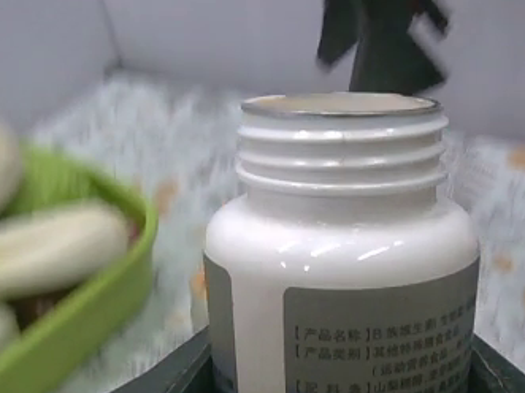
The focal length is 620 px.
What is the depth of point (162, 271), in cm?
58.6
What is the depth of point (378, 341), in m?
0.098
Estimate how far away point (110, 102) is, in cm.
83.1
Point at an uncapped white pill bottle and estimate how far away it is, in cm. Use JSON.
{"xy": [340, 389], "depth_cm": 10.0}
